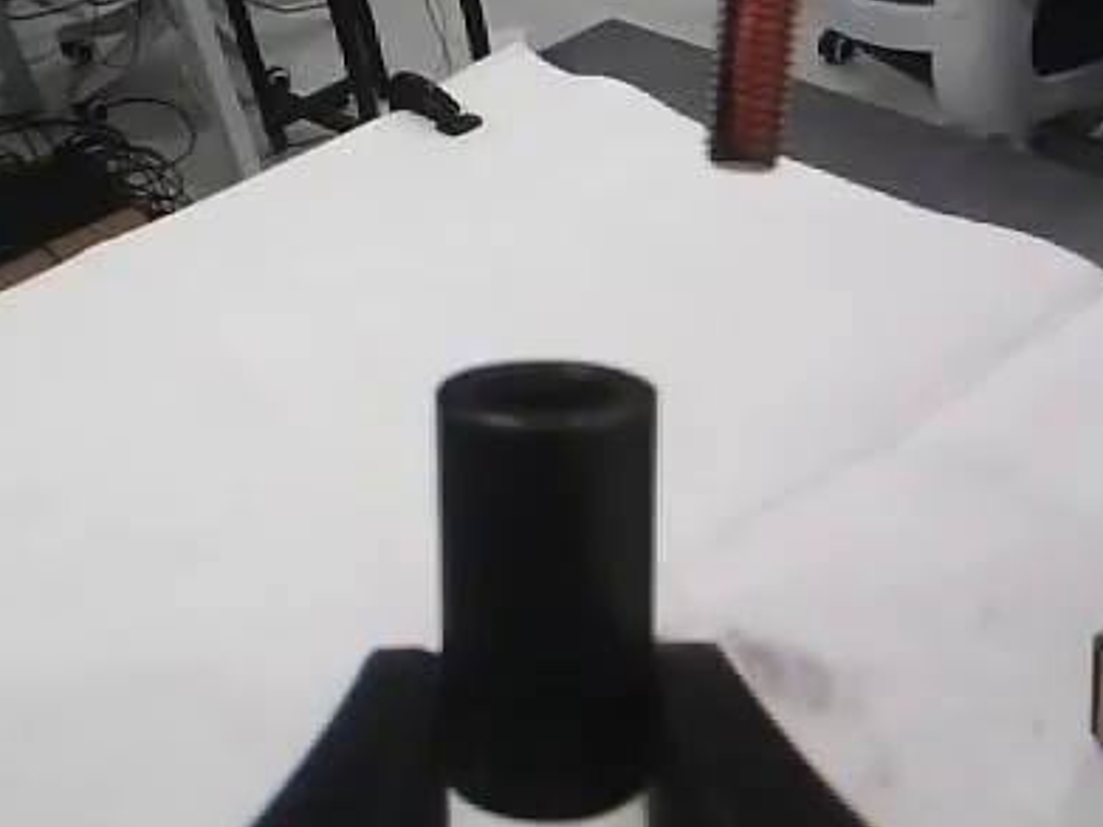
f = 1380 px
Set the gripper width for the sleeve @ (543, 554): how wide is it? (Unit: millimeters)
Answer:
17 millimeters
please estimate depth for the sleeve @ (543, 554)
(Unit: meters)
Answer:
0.108 meters
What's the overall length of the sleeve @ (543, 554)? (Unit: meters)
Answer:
0.037 meters
